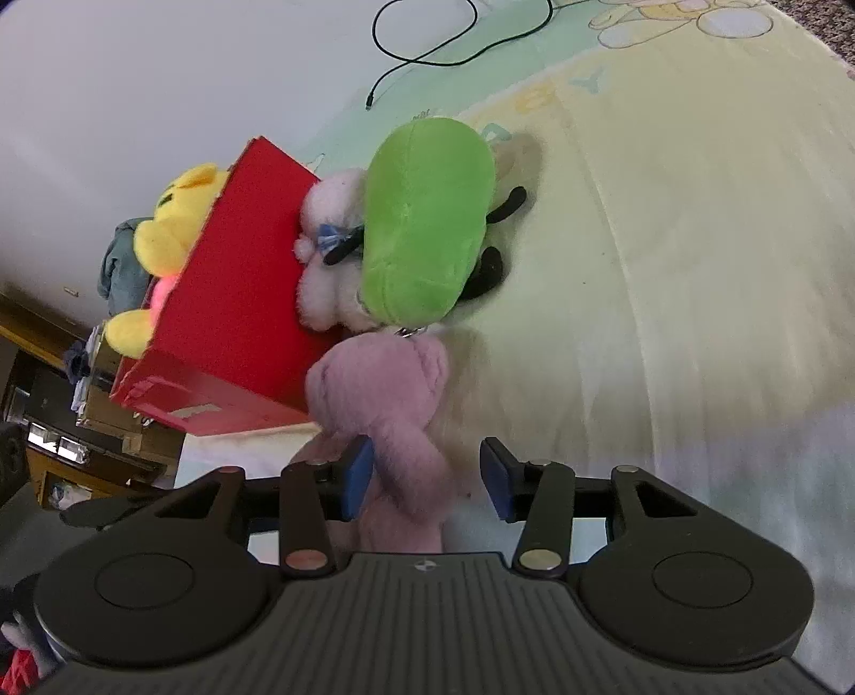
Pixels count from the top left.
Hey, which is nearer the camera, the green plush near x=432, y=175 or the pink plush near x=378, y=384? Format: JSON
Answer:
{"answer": "pink plush"}
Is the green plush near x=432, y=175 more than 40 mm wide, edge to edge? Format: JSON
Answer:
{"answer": true}
